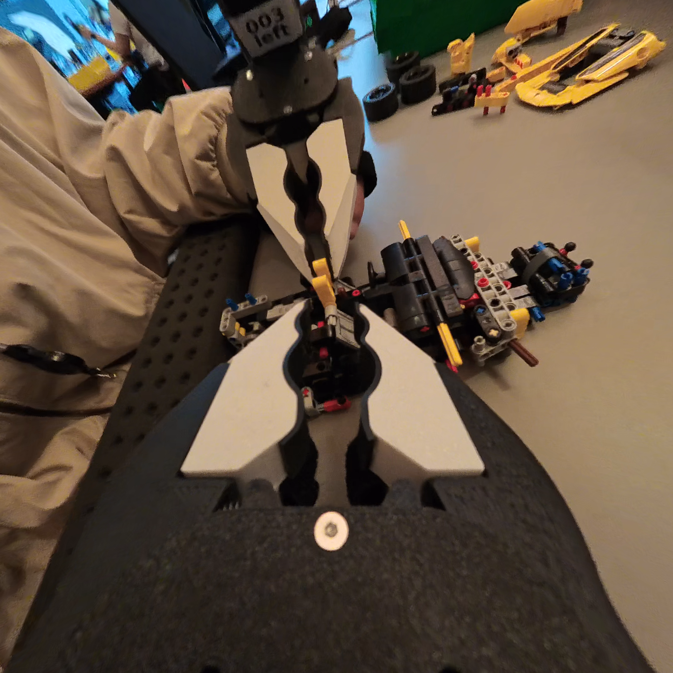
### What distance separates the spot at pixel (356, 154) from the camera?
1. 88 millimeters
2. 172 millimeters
2. 172 millimeters

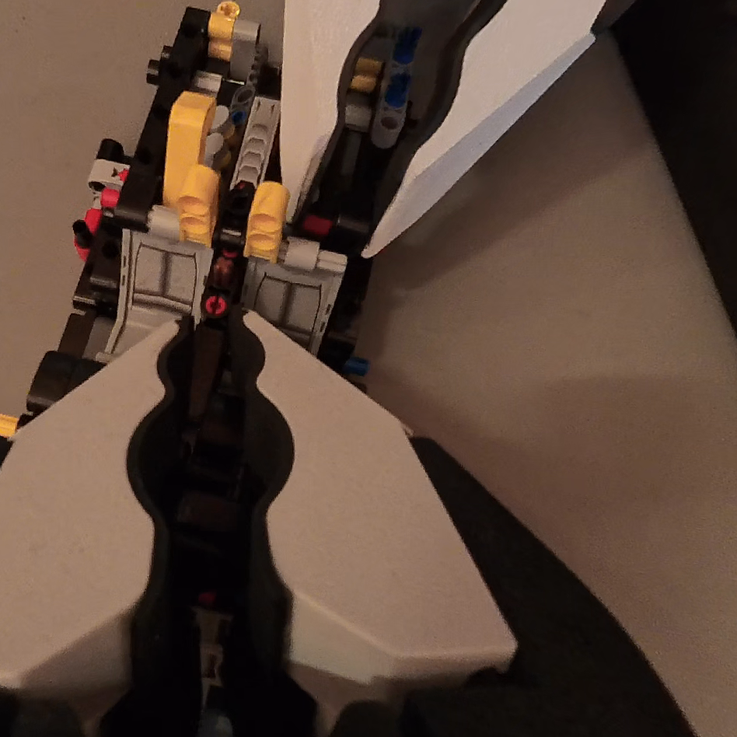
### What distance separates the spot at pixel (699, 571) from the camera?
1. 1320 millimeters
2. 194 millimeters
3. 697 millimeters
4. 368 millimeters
2. 194 millimeters

